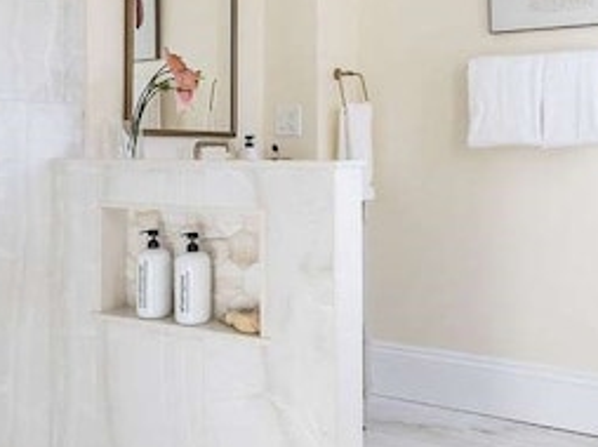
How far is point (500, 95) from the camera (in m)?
2.715
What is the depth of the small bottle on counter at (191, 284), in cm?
196.2
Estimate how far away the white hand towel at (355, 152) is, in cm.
290.8
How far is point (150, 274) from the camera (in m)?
2.023
